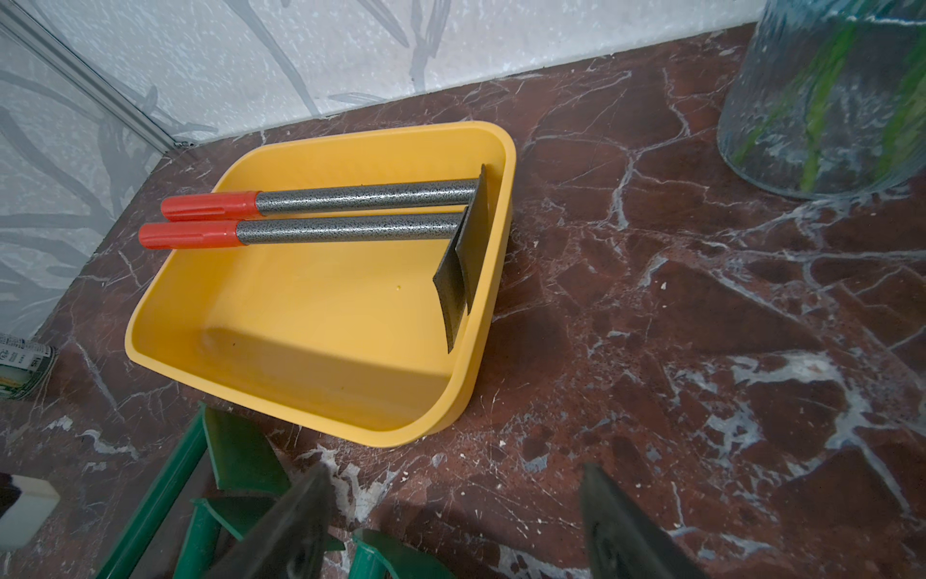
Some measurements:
[request] Which side edge of the image is the red handle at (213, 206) not close to, right or left?
[reply] right
[request] Measured horizontally, which side edge of the photo is a shorter distance from the red handle: right or left?
[reply] left
[request] In a Cartesian frame with y pointing up over the image, would subtracting the y of the red handle from the y of the green shaft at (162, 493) give a positive or negative number?
[reply] negative
